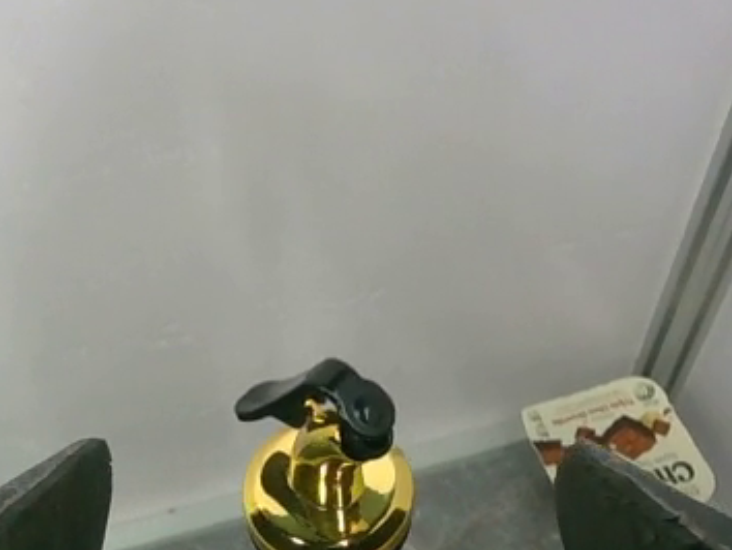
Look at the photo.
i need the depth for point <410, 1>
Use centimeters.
roughly 38.3 cm
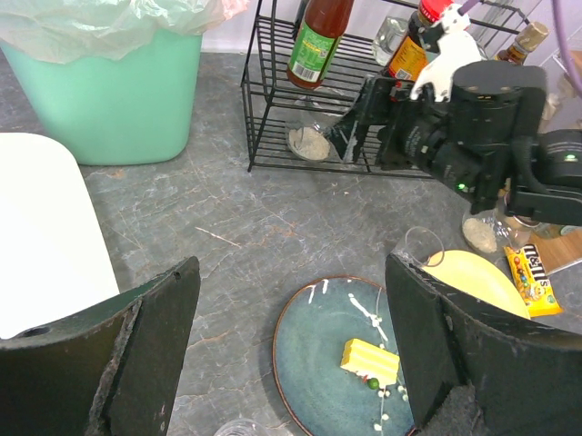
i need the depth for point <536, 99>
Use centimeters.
roughly 26.1 cm
